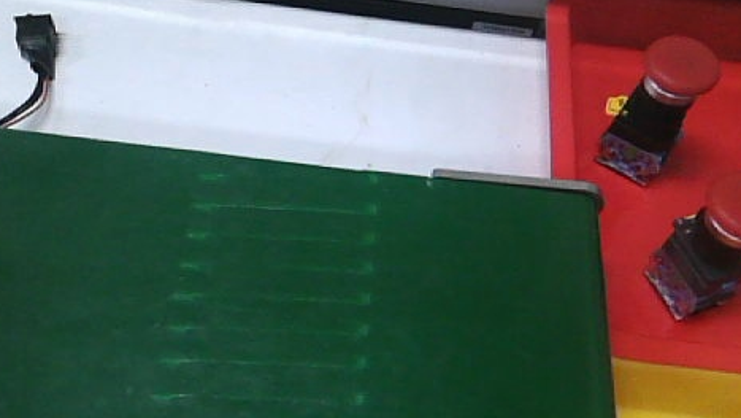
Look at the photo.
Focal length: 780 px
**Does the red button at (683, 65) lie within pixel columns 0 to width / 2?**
no

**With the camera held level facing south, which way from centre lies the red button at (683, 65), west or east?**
west

